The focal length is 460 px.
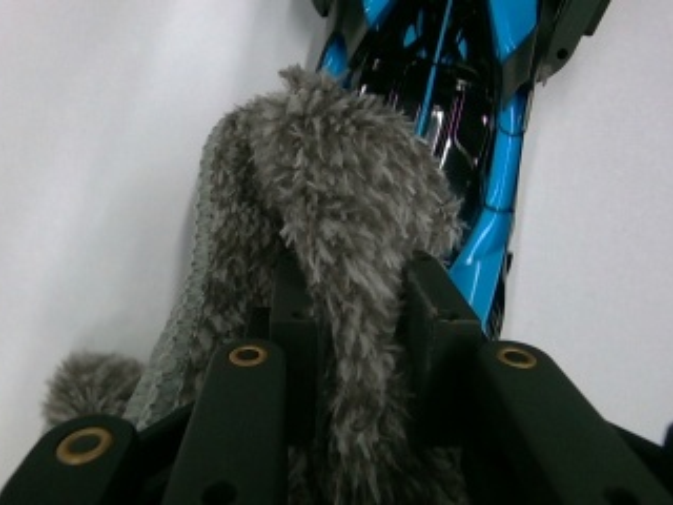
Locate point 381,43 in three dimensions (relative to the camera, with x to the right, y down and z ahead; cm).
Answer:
(1.2, -5.5, 12.0)

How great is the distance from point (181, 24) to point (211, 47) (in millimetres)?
15

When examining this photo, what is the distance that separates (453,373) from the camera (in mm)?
76

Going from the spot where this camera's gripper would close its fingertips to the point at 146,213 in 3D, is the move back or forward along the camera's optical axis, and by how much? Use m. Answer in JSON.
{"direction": "forward", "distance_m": 0.028}

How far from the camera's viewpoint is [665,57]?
17.1 cm

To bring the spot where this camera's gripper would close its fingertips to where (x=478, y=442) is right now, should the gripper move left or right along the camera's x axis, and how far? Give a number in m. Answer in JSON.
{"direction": "right", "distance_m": 0.018}

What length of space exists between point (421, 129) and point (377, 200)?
36 millimetres

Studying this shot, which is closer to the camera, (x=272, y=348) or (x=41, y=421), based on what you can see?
(x=272, y=348)

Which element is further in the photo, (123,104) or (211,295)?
(123,104)

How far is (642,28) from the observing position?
0.174 meters

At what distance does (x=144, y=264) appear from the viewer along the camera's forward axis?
0.137m

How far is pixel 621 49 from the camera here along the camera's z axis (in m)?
0.171

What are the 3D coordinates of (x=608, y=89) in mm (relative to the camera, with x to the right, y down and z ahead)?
(97, -58, 166)

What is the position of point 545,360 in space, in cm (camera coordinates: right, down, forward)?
(3.2, 1.7, 7.1)

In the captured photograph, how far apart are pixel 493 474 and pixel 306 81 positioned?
0.080 metres

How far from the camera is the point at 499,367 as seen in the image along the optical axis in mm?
69

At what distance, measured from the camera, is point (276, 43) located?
0.525 feet

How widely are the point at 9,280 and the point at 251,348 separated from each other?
10.5 centimetres

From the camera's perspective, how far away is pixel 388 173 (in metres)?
0.090

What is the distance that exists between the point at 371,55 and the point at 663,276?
0.116 metres

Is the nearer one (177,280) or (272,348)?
(272,348)

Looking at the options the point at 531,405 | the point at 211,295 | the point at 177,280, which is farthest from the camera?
the point at 177,280

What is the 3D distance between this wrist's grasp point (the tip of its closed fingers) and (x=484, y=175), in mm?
41

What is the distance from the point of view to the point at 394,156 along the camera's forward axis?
0.301ft

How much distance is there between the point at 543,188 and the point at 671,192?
0.044 metres

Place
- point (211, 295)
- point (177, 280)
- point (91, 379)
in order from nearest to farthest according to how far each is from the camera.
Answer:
1. point (211, 295)
2. point (91, 379)
3. point (177, 280)

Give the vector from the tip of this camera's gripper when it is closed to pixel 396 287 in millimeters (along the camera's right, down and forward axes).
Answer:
(7, 0, -28)
